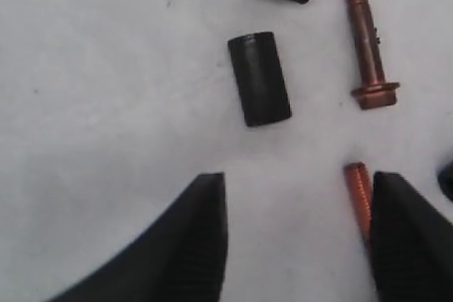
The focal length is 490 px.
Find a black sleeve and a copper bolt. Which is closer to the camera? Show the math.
Black sleeve: at (259, 78), depth ~ 17.0 cm
Copper bolt: at (368, 26), depth ~ 19.4 cm
Comparison: 17.0 < 19.4
Answer: black sleeve
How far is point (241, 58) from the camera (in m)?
0.17
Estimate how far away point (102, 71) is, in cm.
16.1
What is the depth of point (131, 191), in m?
0.16
